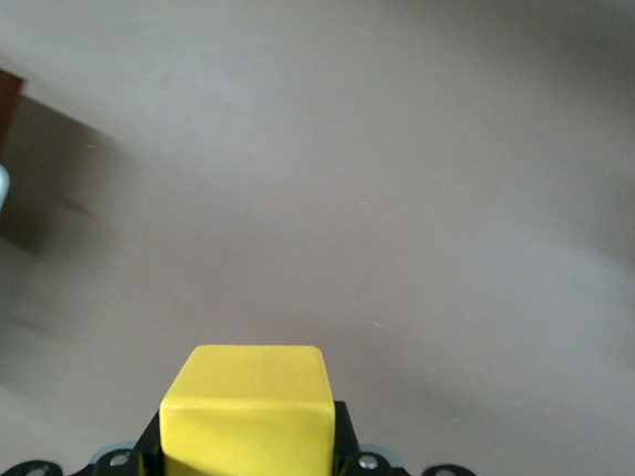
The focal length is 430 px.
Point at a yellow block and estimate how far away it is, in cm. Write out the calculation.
Position in the image: (247, 411)
Endpoints: (161, 439), (333, 439)
Apparent size = 333 - 161 = 172 px
True size: about 4.9 cm
Depth = focal length * true size / apparent size = 430 * 4.9 / 172 = 12.2 cm
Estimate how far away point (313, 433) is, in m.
0.120
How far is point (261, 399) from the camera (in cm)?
12.1
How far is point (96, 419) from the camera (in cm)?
56.6
